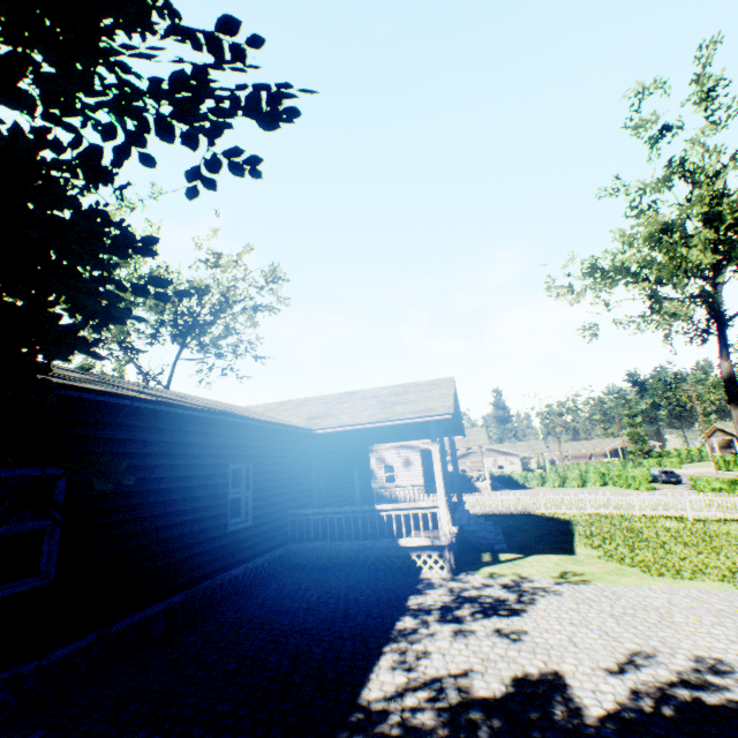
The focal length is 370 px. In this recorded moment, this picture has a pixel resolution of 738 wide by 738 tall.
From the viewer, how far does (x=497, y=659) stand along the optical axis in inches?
229

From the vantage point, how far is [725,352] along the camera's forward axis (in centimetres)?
1973

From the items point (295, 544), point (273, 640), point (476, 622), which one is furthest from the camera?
point (295, 544)

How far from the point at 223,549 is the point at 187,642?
224 centimetres

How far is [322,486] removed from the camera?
48.4 ft

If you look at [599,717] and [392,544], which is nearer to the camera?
[599,717]

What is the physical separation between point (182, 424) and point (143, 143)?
730cm

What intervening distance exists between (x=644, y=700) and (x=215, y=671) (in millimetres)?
5925

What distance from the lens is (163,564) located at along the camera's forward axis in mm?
7074

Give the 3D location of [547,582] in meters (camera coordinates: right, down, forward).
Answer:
(4.55, 5.46, 9.41)

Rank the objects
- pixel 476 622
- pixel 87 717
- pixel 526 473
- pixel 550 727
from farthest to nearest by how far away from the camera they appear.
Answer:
pixel 526 473 > pixel 476 622 > pixel 87 717 > pixel 550 727

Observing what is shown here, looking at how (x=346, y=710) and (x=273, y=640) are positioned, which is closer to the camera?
(x=346, y=710)

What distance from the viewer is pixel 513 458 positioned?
167 feet

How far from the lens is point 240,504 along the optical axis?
12.2 metres

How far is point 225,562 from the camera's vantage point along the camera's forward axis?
28.6ft

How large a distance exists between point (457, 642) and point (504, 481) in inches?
1796

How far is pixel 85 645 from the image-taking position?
546cm

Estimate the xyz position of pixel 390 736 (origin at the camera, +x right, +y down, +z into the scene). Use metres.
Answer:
(0.24, 4.18, 4.20)

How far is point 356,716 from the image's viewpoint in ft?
14.8

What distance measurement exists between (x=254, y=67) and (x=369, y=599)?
9.33 metres

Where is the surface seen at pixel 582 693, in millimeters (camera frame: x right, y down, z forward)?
(2880, 4371, 4969)

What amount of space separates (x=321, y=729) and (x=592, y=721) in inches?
128

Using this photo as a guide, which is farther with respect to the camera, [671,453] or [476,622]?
[671,453]
